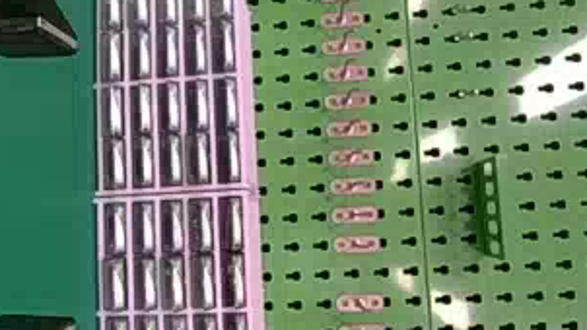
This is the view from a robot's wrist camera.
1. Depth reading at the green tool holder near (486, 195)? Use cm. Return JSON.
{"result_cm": 66.5}
